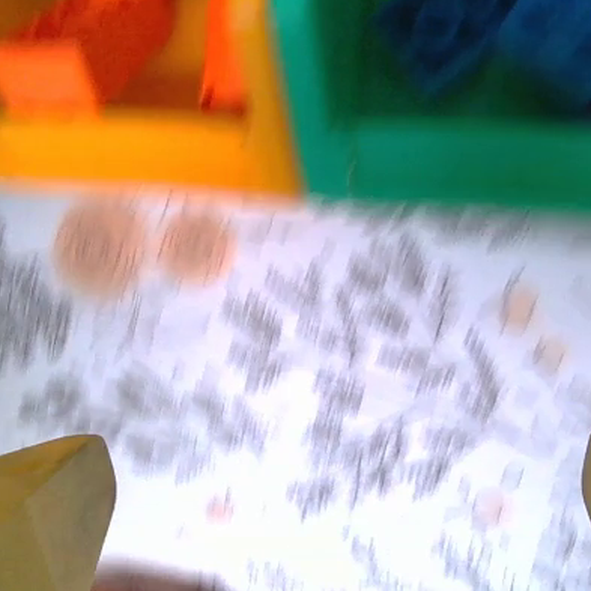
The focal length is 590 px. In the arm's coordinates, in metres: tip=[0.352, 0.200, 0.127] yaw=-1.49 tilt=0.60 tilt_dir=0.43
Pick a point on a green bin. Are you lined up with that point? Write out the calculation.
Green bin: at (503, 154)
Where the gripper would land if lowered vertically: (420, 376)
Error right in the picture ≈ 0.029 m
Error up in the picture ≈ 0.064 m
Picture right, in the arm's axes = (cos(yaw), sin(yaw)) = (cos(-1.49), sin(-1.49)) = (0.081, -0.997)
Picture up, in the arm's axes = (-sin(yaw), cos(yaw)) = (0.997, 0.081)
Move = error right × picture right + error up × picture up = 0.029 × (0.081, -0.997) + 0.064 × (0.997, 0.081) = (0.066, -0.024) m
Goal = tip + move = (0.352, 0.200) + (0.066, -0.024) = (0.418, 0.176) m
Length of the move = √(0.066² + (-0.024)²) = 0.070 m
Lined up (within 0.02 m)? 0.070 ≥ 0.02, so no
